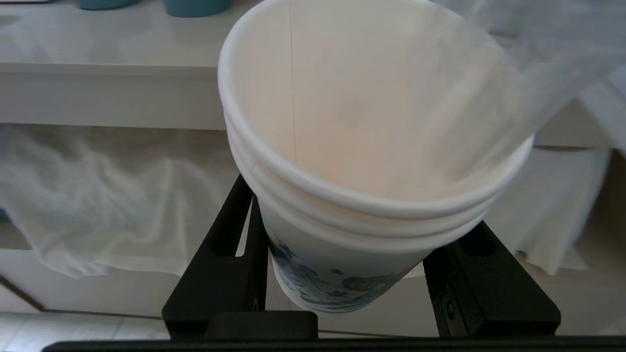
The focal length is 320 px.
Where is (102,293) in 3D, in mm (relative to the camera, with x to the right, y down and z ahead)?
(-617, 343, 923)

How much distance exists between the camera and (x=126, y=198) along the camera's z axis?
0.736 m

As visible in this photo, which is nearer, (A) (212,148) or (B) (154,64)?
(B) (154,64)

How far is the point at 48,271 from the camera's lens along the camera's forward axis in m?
0.844

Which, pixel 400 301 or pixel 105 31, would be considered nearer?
pixel 105 31

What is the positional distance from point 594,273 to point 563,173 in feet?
1.048

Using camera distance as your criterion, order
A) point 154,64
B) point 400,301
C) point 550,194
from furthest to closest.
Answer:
point 400,301
point 550,194
point 154,64

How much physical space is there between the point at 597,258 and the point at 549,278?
0.485ft

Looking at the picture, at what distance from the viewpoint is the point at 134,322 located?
3.403 ft

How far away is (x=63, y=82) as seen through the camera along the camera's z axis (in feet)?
1.447

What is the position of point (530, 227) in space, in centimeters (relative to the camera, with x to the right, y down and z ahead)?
(46.8, 11.2, 69.2)

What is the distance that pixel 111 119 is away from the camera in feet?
1.585

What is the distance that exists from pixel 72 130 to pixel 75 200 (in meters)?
0.169

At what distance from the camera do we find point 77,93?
452 mm

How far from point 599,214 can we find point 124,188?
3.913 feet

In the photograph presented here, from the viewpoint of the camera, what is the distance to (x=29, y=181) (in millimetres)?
759

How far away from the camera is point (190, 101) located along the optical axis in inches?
17.68

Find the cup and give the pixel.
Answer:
(342,121)
